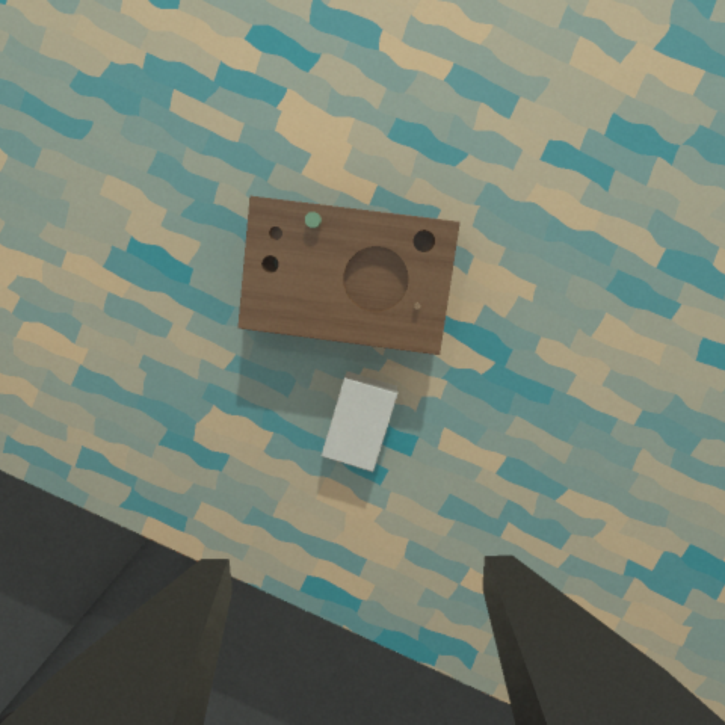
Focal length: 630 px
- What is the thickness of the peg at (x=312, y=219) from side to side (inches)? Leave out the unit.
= 0.4
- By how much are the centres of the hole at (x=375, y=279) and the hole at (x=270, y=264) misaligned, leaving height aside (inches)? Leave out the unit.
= 2.9
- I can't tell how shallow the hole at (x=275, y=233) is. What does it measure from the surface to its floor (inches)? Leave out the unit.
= 0.4
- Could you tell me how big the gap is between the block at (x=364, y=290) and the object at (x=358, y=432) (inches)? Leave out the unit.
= 1.2
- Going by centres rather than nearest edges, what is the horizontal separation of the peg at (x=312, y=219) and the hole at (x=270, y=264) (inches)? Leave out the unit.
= 1.7
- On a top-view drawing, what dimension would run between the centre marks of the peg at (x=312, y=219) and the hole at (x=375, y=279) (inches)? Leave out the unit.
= 2.3
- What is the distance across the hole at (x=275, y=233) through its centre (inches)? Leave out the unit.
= 0.4
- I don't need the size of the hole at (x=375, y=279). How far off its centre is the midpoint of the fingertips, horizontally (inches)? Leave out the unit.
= 1.6
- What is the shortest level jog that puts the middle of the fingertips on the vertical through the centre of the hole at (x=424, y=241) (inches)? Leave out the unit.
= 2.8
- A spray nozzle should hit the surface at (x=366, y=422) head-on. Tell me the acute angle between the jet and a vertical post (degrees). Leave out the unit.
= 0
